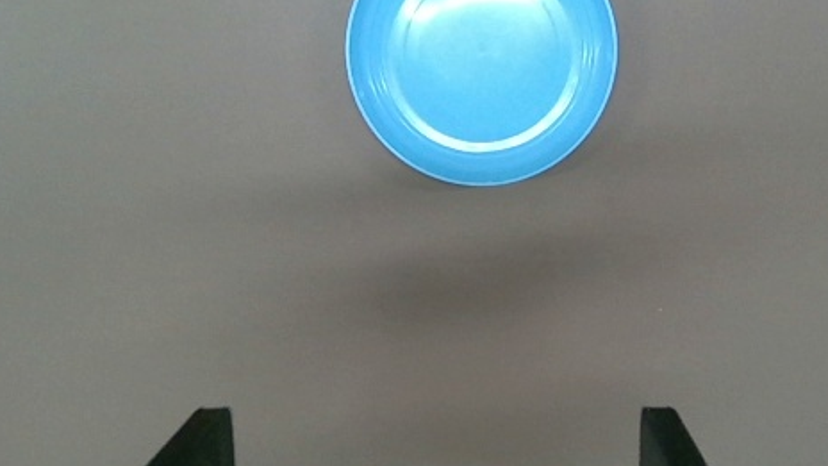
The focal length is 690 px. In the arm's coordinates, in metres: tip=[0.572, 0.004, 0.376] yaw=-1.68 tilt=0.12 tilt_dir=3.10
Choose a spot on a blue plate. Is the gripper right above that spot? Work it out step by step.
Blue plate: at (484, 49)
Where the gripper would land: (463, 141)
Offset right in the picture: about 0.018 m
Offset up in the picture: about 0.069 m
Picture right, in the arm's axes = (cos(yaw), sin(yaw)) = (cos(-1.68), sin(-1.68)) = (-0.109, -0.994)
Picture up, in the arm's axes = (-sin(yaw), cos(yaw)) = (0.994, -0.109)
Move = offset right * picture right + offset up * picture up = 0.018 * (-0.109, -0.994) + 0.069 * (0.994, -0.109) = (0.067, -0.025) m
Goal = tip + move = (0.572, 0.004) + (0.067, -0.025) = (0.639, -0.021) m
Length of the move = sqrt(0.067^2 + (-0.025)^2) = 0.072 m
Lined up (within 0.02 m)? 0.072 >= 0.02, so no
